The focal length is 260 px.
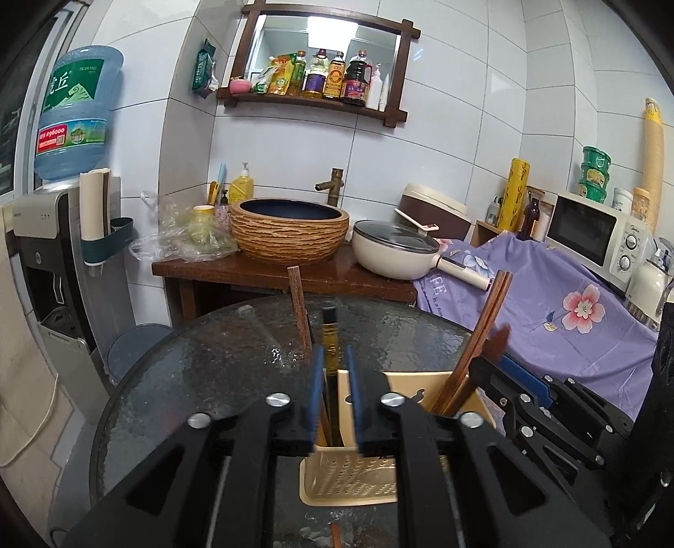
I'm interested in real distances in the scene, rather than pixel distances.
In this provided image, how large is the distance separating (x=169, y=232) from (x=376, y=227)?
2.104ft

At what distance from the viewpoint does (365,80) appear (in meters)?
0.753

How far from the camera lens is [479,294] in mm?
698

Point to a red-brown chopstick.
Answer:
(299,312)

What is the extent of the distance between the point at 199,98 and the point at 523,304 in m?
1.310

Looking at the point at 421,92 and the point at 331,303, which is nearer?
the point at 331,303

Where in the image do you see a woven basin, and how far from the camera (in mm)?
(291,231), 662 mm

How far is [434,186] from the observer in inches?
42.25

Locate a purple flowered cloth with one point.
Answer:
(568, 329)

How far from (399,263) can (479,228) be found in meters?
0.739

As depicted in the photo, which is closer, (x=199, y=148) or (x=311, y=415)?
(x=311, y=415)

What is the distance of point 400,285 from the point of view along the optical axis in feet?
2.493

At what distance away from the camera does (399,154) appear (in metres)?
0.995

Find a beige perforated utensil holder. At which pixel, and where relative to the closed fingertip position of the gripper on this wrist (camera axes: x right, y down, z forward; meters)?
(349,477), offset (0.010, 0.112, 0.026)

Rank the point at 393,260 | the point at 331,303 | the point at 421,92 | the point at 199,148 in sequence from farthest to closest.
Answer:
1. the point at 421,92
2. the point at 199,148
3. the point at 393,260
4. the point at 331,303

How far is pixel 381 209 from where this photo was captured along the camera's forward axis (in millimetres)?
1099

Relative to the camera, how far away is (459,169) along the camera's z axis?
104.2 centimetres

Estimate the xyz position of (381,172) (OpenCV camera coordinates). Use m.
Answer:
(0.192, -0.477, 1.027)

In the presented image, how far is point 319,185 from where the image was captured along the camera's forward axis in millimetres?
889

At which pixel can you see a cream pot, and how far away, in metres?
(396, 252), 0.703 metres

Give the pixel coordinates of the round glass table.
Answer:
(202, 370)

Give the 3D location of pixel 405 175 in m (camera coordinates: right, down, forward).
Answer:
(0.303, -0.474, 1.042)
